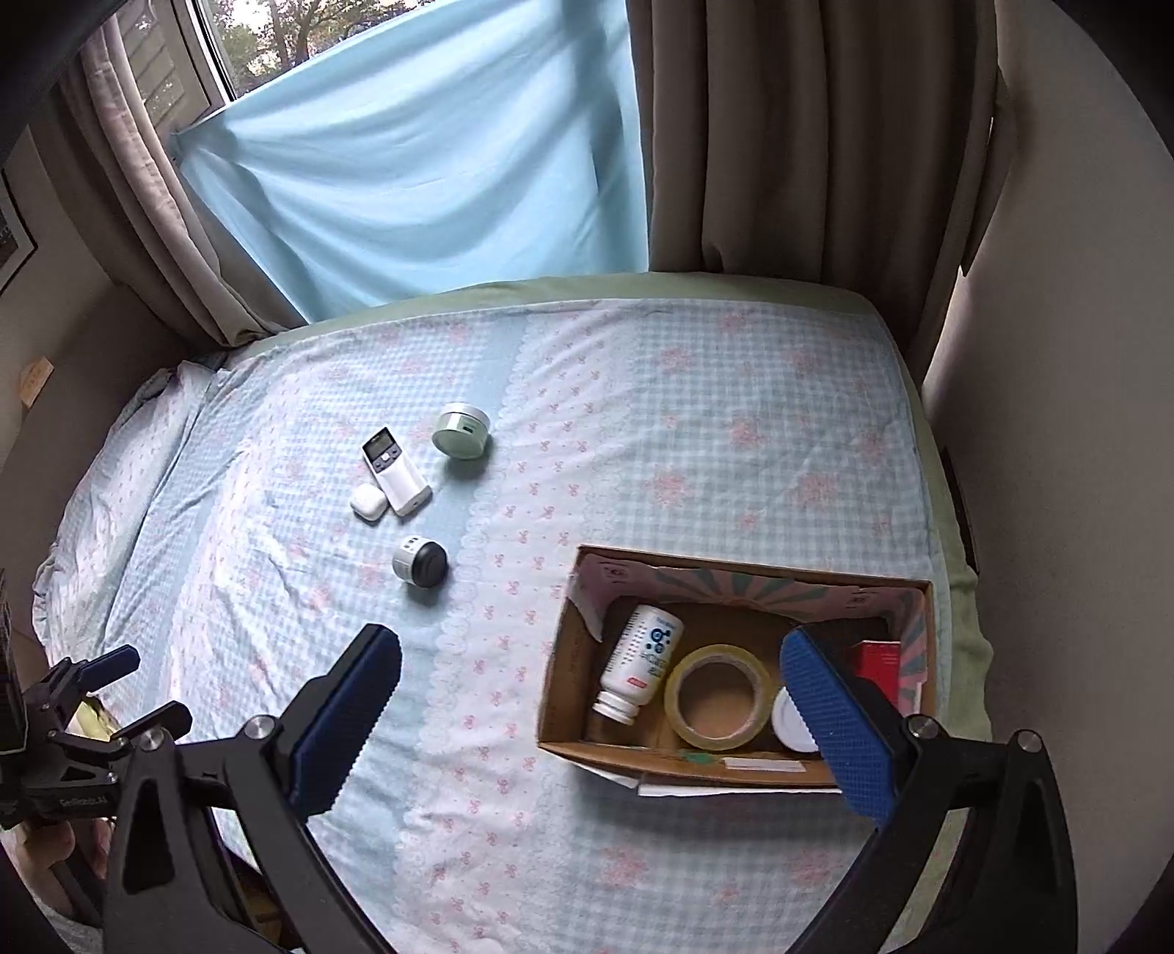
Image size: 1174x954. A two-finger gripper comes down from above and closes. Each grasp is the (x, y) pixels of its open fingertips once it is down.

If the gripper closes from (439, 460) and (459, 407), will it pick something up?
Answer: Yes

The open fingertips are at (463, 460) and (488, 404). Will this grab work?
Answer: Yes

